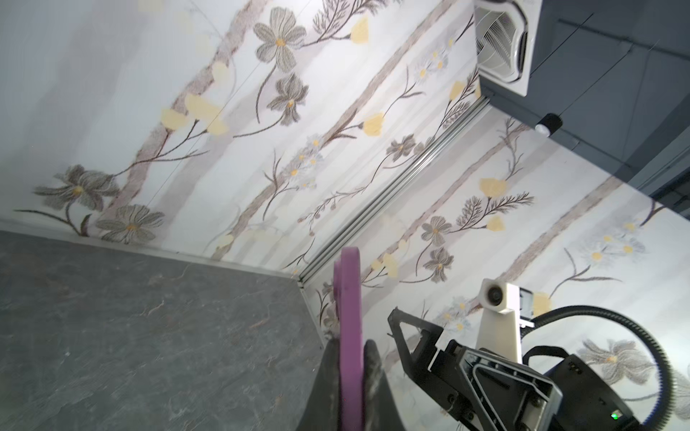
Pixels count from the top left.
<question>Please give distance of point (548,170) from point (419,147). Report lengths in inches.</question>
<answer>about 15.5 in</answer>
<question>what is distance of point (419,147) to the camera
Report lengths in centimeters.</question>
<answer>about 89.1 cm</answer>
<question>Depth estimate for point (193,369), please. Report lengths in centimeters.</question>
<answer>about 44.3 cm</answer>
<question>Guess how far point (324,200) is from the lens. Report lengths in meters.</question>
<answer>about 0.811 m</answer>
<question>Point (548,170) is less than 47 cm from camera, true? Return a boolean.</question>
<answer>false</answer>
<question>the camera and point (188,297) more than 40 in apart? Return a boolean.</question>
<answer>false</answer>
